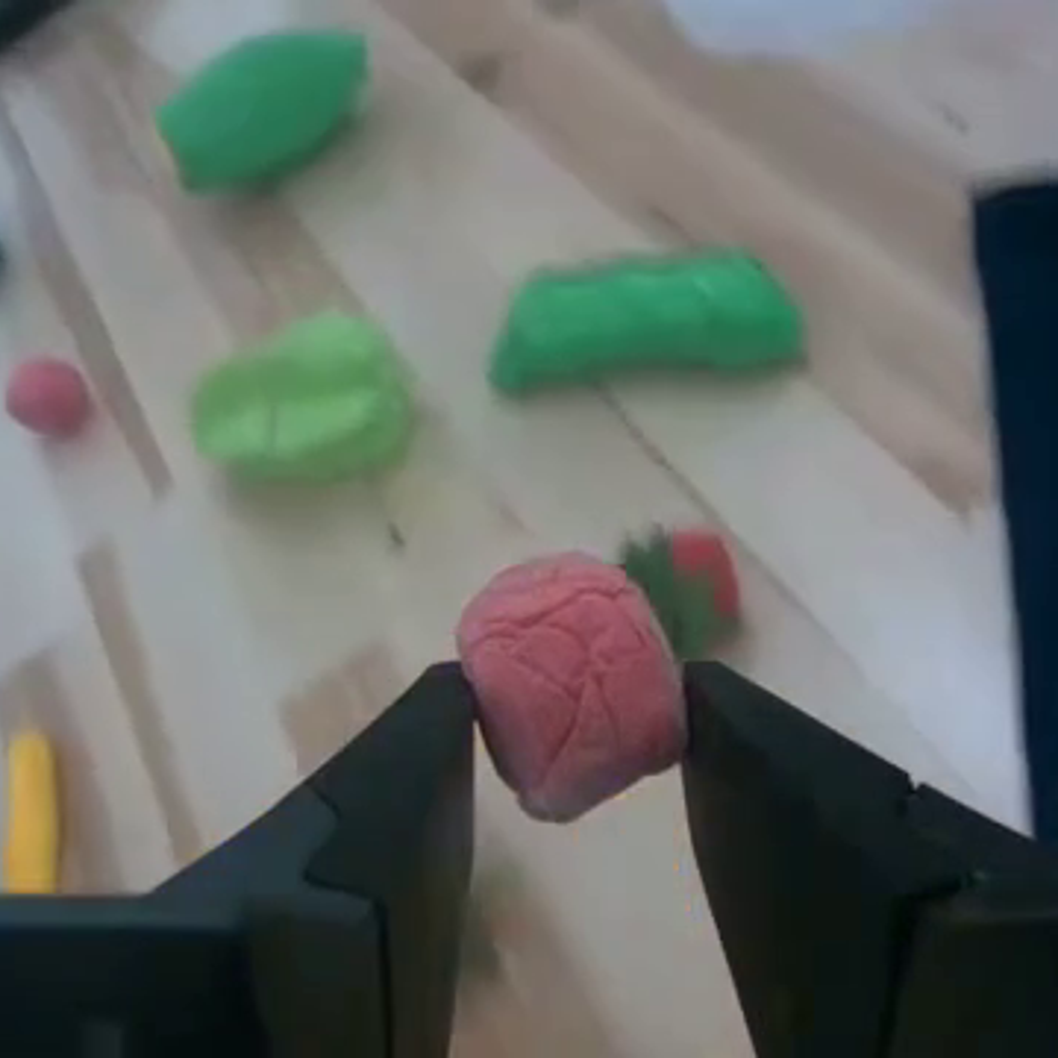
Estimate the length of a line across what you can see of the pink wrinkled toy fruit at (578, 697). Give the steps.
Actual span: about 2.6 cm
Endpoints: (517, 566), (622, 790)
Span in the image = sqrt((622 - 517)^2 + (790 - 566)^2) = 247 px
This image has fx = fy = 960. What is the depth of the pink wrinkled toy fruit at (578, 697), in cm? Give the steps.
Distance from the camera = focal length * actual span / span in the image = 960 * 2.6 / 247 = 10.1 cm
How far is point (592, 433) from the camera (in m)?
0.29
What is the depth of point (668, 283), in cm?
26.8
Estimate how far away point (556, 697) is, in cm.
9.6
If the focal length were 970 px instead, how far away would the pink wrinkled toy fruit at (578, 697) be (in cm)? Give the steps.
Distance from the camera = focal length * actual span / span in the image = 970 * 2.6 / 247 = 10.2 cm
